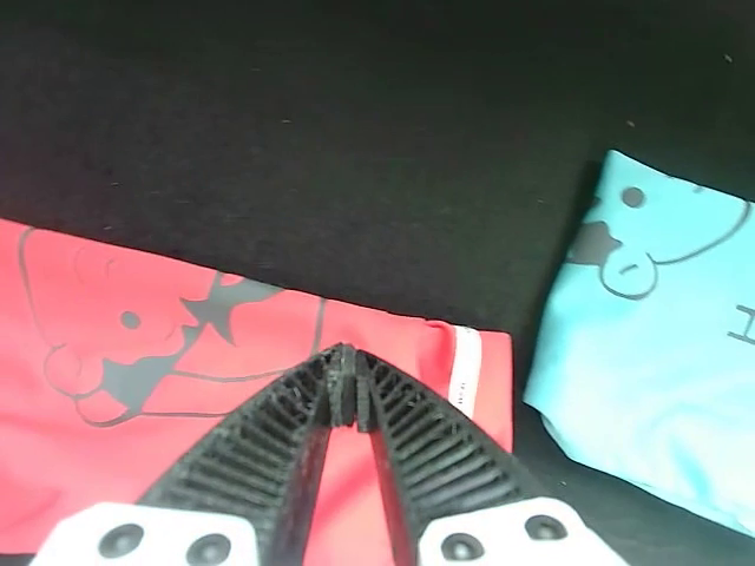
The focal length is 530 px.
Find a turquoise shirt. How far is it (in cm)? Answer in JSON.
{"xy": [649, 377], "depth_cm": 24.8}
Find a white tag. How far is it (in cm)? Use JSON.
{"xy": [466, 372], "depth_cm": 24.9}
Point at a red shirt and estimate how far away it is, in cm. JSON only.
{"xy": [178, 438], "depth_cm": 23.4}
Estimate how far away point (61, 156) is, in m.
0.27
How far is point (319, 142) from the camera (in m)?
0.27
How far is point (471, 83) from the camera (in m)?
0.27
